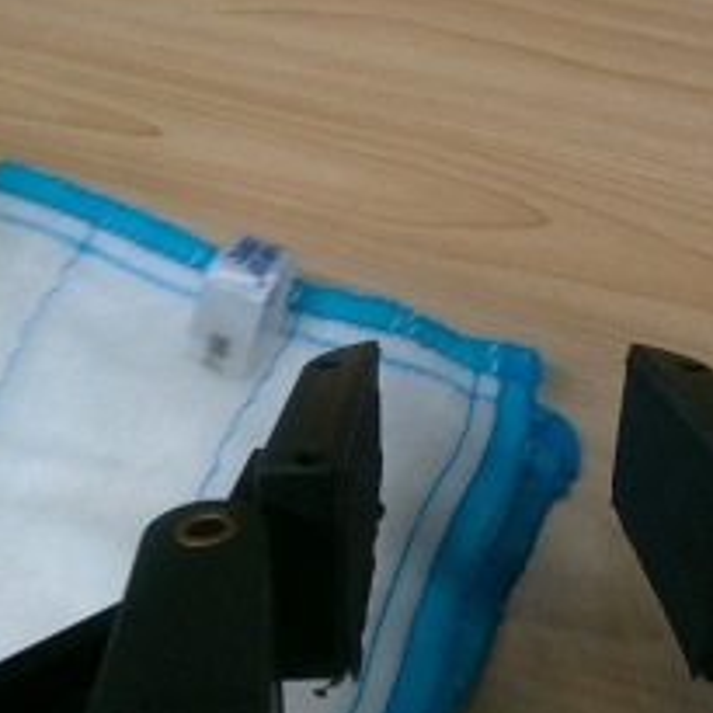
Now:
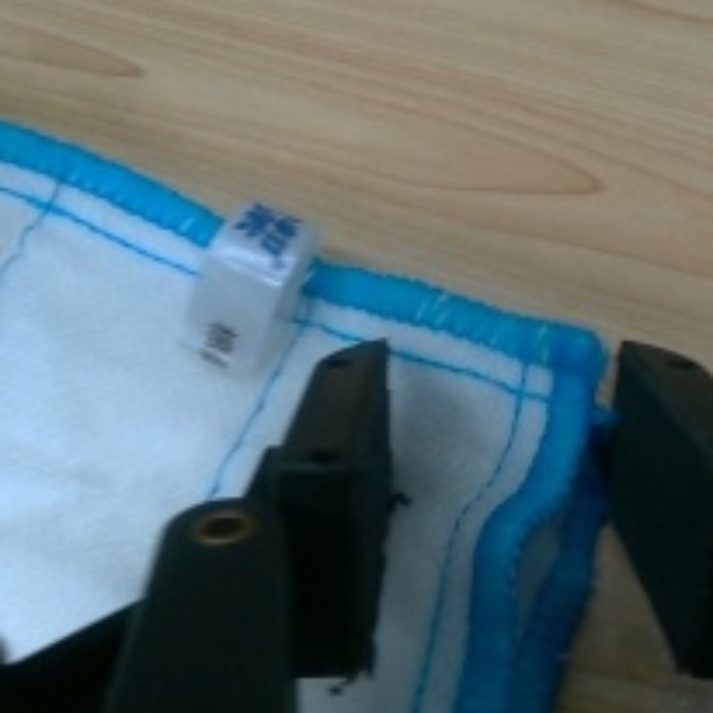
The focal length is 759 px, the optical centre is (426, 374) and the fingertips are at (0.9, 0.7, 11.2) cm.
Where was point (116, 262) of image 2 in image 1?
[137, 290]
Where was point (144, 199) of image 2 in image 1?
[161, 238]
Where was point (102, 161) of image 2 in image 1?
[127, 209]
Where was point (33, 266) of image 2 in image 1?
[70, 294]
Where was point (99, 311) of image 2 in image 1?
[121, 329]
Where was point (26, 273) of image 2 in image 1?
[64, 300]
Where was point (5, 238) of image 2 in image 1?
[47, 271]
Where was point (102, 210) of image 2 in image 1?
[127, 248]
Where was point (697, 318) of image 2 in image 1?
[625, 328]
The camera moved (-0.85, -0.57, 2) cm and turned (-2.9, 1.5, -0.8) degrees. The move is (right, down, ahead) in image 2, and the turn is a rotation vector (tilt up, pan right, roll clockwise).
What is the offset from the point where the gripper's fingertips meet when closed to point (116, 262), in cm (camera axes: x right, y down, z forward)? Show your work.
In image 1: (137, 290)
Lens distortion: small
With the camera's turn undone = (137, 290) rotated by (2.9, -1.5, 0.8) degrees = (113, 246)
Disparity in y = 246 − 262 = -16 px
Pixels from centre = 246 − 374 = -128 px
Depth = (focal length × move down − pixels from centre × move ahead) / disparity = (759 × (-0.57) − (-128) × 2) / (-16) = (-432.63 − (-256)) / (-16) = -176.63 / (-16) = 11.0 cm
Right of the camera = (x − centre x) × depth / focal length = (116 − 426) × 11.0 / 759 = -4.5 cm
Down from the camera = (y − centre y) × depth / focal length = (262 − 374) × 11.0 / 759 = -1.6 cm
Offset = (right, down, depth) − fingertips = (-4.5, -1.6, 11.0) − (0.9, 0.7, 11.2) = (-5.4, -2.3, -0.2) cm
Between the fingers? no
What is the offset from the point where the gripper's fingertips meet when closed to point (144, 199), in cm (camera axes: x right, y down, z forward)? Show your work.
In image 1: (161, 238)
Lens distortion: small
With the camera's turn undone = (161, 238) rotated by (2.9, -1.5, 0.8) degrees = (138, 193)
Disparity in x = 138 − 144 = -6 px, too small to triangulate
Depth ≈ 10.7 cm
Right of the camera = (x − centre x) × depth / focal length = (144 − 426) × 10.7 / 759 = -4.0 cm
Down from the camera = (y − centre y) × depth / focal length = (199 − 374) × 10.7 / 759 = -2.5 cm
Offset = (right, down, depth) − fingertips = (-4.0, -2.5, 10.7) − (0.9, 0.7, 11.2) = (-4.9, -3.2, -0.5) cm
Between the fingers? no
